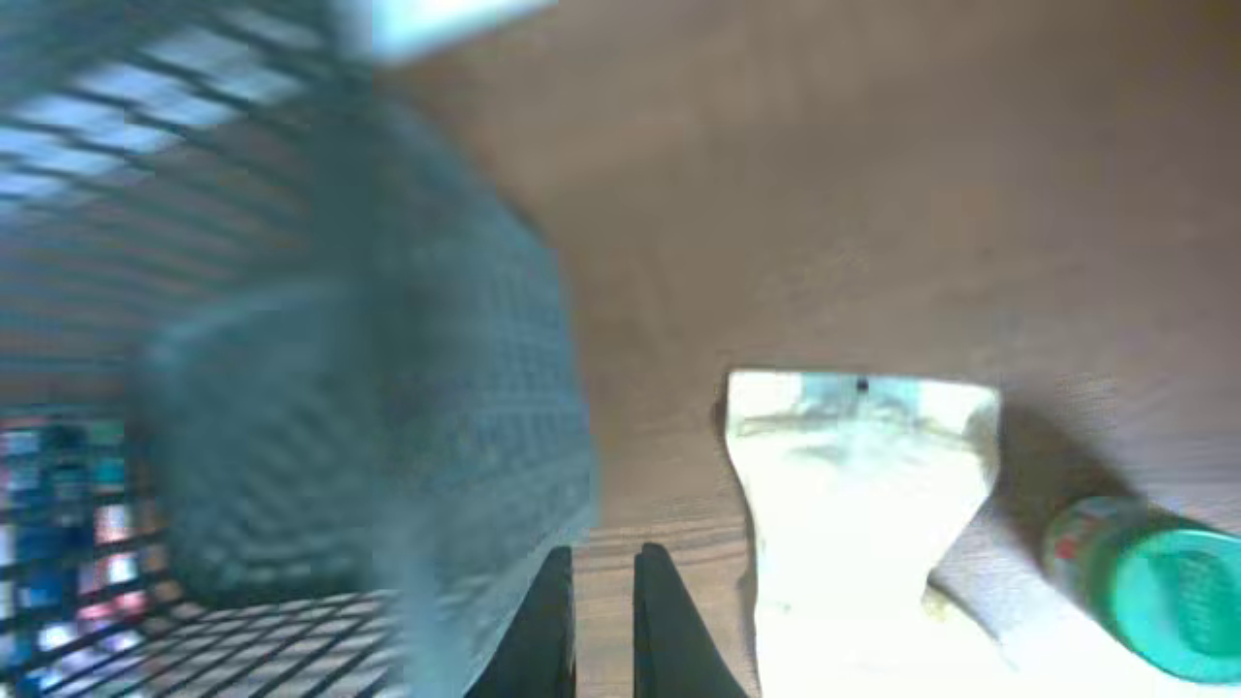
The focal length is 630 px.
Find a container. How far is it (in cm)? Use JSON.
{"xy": [1145, 565], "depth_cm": 27.2}
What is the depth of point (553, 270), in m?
0.45
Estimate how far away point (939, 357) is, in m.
0.37
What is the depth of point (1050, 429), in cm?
35.6
